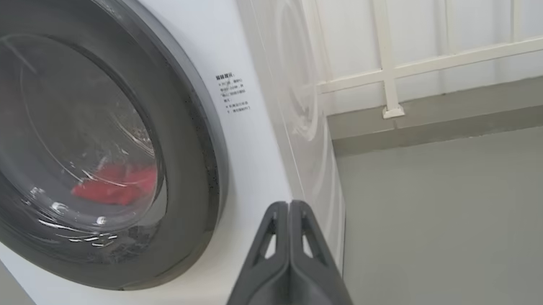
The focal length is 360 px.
Which is at less depth: the spot at pixel <413, 167> or the spot at pixel <479, 195>?

spot at pixel <479, 195>

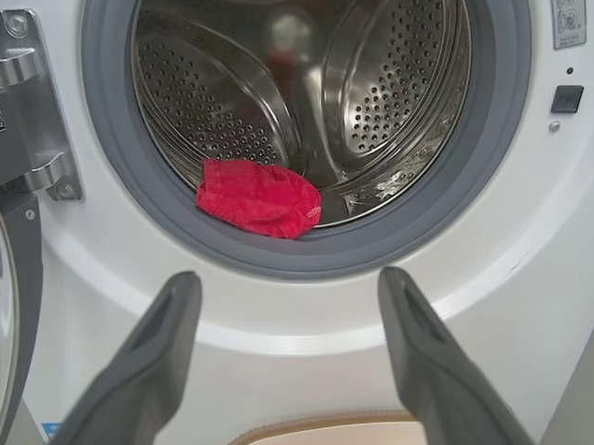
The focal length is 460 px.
Which is at less depth: the spot at pixel <444, 409> or the spot at pixel <233, 301>?

spot at pixel <444, 409>

